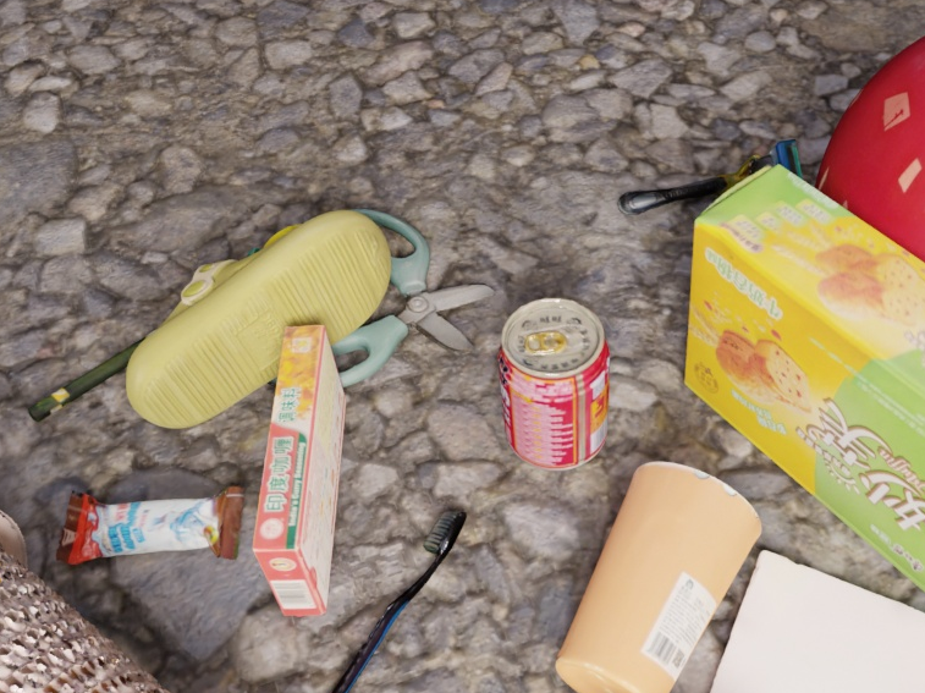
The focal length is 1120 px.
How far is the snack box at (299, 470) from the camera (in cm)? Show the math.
Opposite edges: (314, 325), (286, 615)
Physical size across the view ≈ 17.1 cm
Size in the image = √((314 − 286)² + (615 − 325)²) = 291 px
Distance from the camera = focal length × physical size / size in the image = 1120 × 17.1 / 291 = 65.8 cm
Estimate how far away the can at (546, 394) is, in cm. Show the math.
Opposite edges: (552, 297), (552, 469)
Physical size across the view ≈ 10.4 cm
Size in the image = 469 − 297 = 172 px
Distance from the camera = focal length × physical size / size in the image = 1120 × 10.4 / 172 = 67.7 cm
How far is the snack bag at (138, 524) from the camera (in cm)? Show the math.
Opposite edges: (63, 528), (240, 522)
Physical size across the view ≈ 10.6 cm
Size in the image = √((240 − 63)² + (528 − 522)²) = 177 px
Distance from the camera = focal length × physical size / size in the image = 1120 × 10.6 / 177 = 67.1 cm
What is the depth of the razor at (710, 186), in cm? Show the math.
Opposite edges: (618, 200), (800, 158)
Physical size across the view ≈ 13.9 cm
Size in the image = √((800 − 618)² + (200 − 158)²) = 187 px
Distance from the camera = focal length × physical size / size in the image = 1120 × 13.9 / 187 = 83.3 cm
